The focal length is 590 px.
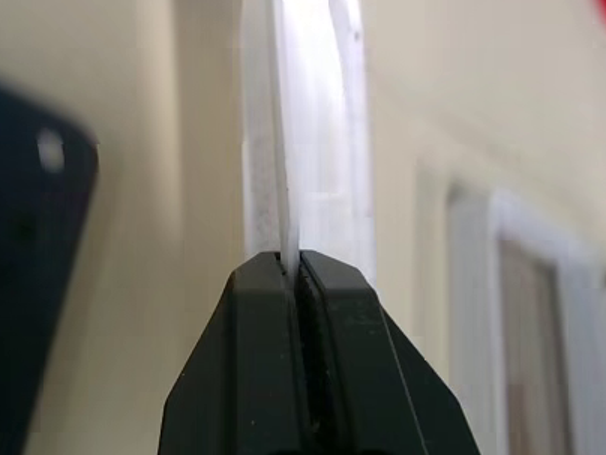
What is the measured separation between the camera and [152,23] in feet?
0.58

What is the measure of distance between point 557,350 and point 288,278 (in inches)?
9.14

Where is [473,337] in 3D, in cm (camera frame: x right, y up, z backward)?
(6.4, -4.2, -23.6)

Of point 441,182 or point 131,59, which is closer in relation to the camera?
point 131,59

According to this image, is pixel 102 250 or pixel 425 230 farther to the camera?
pixel 425 230

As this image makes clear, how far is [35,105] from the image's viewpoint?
132 mm

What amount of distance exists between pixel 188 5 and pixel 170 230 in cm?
7.9

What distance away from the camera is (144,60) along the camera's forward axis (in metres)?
0.17

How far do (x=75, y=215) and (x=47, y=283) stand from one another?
0.02m

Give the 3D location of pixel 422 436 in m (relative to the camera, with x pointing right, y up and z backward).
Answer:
(0.012, -0.022, -0.063)

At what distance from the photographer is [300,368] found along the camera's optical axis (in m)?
0.07

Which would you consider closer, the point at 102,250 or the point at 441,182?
the point at 102,250

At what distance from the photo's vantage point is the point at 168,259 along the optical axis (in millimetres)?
158

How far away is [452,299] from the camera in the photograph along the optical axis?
24.1 cm

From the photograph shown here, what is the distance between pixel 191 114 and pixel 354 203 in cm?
6.1

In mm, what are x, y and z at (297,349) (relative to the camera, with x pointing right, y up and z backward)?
(-1, -14, -70)

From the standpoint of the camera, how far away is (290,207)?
10.0 cm

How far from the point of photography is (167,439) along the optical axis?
0.06m

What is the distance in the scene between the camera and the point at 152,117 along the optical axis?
168 millimetres

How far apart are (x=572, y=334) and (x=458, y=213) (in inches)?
3.59
